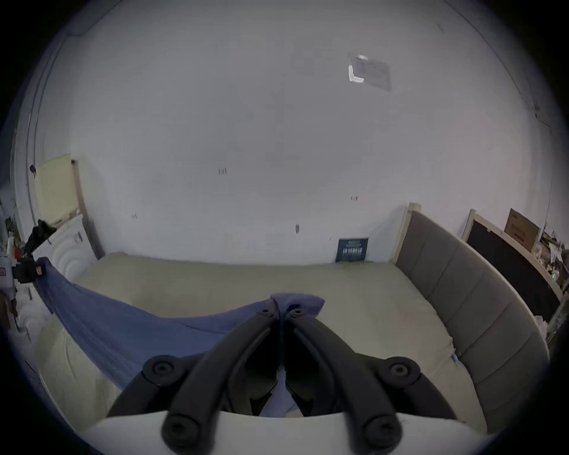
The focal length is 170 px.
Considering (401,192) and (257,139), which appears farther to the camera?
(401,192)

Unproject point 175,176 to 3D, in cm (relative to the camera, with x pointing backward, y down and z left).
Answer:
(-67.5, -24.7, 52.2)

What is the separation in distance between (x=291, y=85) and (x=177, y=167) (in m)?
0.628

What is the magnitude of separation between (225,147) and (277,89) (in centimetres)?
33.1

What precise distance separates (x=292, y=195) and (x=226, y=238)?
0.392m

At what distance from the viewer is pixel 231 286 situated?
695 millimetres

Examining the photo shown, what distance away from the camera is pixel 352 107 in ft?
1.868

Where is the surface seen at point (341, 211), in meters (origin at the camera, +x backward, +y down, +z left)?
(-0.777, -0.081, -0.272)

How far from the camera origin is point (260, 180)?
0.707m

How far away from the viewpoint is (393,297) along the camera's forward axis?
57.6 centimetres

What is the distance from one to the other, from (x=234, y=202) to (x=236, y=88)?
517 millimetres

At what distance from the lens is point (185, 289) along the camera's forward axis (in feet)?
2.139

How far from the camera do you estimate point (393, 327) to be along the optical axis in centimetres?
45.2

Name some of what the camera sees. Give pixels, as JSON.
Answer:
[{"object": "grey padded headboard", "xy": [468, 292]}]

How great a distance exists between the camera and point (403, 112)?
55.7 cm

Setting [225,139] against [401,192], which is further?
[401,192]

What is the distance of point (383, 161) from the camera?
2.206 ft

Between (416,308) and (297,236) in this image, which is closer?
(416,308)
